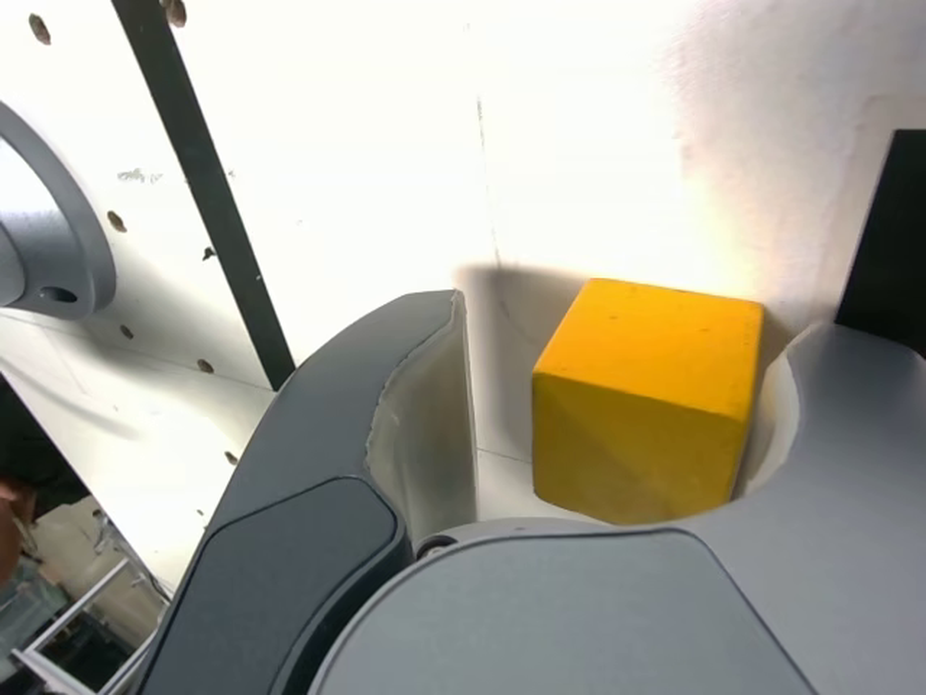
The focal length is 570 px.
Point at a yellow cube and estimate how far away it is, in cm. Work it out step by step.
Pixel: (644, 375)
Endpoints: (533, 389), (746, 422)
Size in pixels = √((746 − 533)² + (422 − 389)²) = 216 px
True size ≈ 3.9 cm
Distance from the camera = focal length × true size / size in pixels = 570 × 3.9 / 216 = 10.3 cm
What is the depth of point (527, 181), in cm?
13.4
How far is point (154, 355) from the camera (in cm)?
27.3
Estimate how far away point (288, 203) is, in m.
0.173
